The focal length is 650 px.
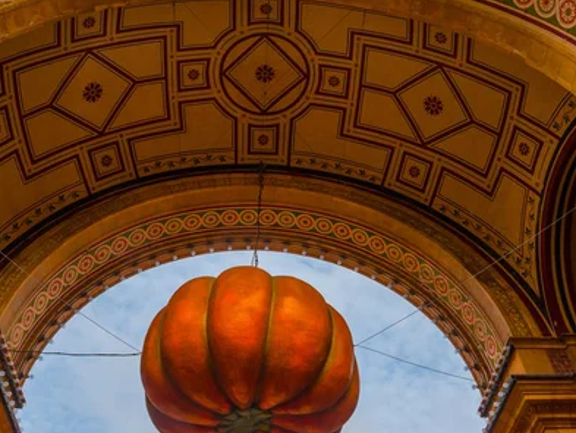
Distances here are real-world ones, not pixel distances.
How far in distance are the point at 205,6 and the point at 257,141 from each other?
6.06ft

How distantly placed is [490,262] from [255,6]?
146 inches

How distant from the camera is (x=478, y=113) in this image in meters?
6.94

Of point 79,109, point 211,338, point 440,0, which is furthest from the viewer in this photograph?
point 79,109

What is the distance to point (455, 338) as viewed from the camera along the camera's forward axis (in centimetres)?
733

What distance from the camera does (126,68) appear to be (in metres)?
6.81

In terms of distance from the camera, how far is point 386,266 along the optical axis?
7743 mm

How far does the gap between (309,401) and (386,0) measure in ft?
11.8

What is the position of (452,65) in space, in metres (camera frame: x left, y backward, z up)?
(-1.70, -6.70, 1.56)

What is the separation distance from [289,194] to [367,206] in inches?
37.0

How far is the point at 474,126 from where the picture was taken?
7.05 metres

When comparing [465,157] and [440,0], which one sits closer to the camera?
[440,0]

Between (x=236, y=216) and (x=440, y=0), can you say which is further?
(x=236, y=216)

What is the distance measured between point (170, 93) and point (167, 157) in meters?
0.89

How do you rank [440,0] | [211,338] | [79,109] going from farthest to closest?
[79,109] → [440,0] → [211,338]

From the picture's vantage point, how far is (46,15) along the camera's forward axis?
5.27 m

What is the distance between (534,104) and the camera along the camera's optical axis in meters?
6.54

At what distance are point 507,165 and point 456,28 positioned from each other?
1.97 meters

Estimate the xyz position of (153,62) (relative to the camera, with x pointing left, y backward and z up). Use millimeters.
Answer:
(1441, -6837, 1644)

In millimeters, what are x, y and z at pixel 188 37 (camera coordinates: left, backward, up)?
(1054, -6762, 1890)

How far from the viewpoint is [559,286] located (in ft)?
21.8

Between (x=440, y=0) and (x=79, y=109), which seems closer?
(x=440, y=0)

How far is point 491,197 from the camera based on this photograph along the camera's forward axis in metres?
7.25
